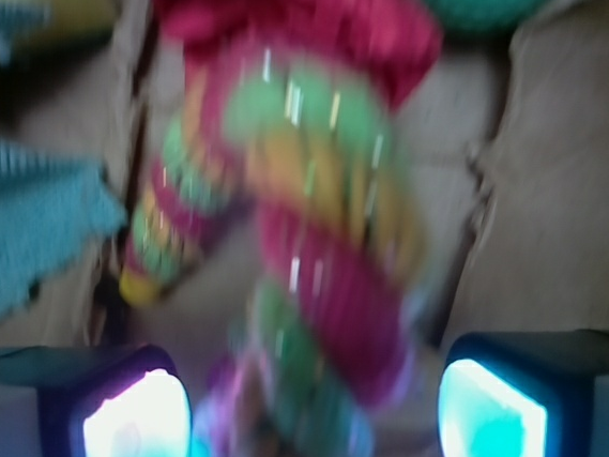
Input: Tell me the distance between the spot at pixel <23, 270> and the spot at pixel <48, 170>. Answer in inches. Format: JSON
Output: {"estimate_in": 1.2}
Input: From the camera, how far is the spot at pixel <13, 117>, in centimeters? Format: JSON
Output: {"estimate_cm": 9.6}
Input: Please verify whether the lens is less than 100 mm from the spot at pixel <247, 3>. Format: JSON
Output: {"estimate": true}
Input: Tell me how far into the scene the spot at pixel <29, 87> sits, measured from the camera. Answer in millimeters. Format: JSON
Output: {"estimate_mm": 95}
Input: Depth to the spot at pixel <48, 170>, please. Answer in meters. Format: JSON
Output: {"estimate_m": 0.089}
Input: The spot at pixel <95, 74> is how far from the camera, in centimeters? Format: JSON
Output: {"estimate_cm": 9.6}
